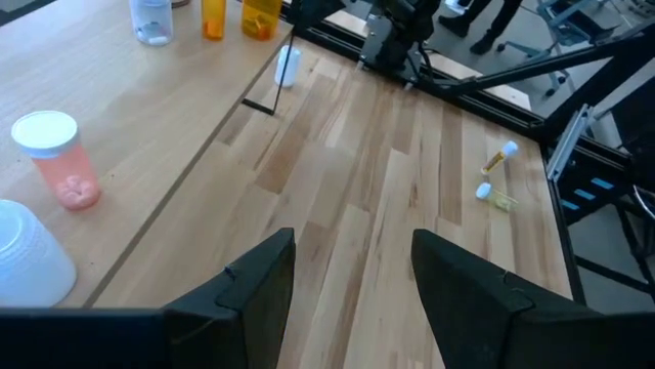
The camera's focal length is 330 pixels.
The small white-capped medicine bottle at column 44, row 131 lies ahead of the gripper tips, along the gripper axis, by 7 centimeters.
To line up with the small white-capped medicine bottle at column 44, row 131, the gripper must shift left.
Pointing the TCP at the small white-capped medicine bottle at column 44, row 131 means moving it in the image up.
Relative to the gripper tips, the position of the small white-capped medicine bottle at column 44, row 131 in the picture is higher.
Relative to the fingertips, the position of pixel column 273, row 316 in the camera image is lower.
